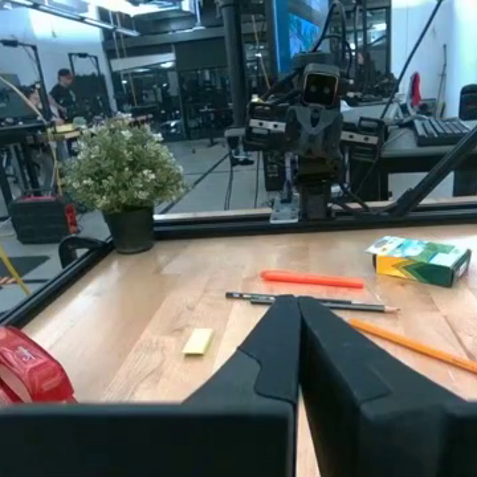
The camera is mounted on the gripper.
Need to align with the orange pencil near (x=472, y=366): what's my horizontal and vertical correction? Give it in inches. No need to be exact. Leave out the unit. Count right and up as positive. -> [7, -7]
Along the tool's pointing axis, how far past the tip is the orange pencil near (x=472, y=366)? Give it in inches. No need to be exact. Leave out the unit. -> 8
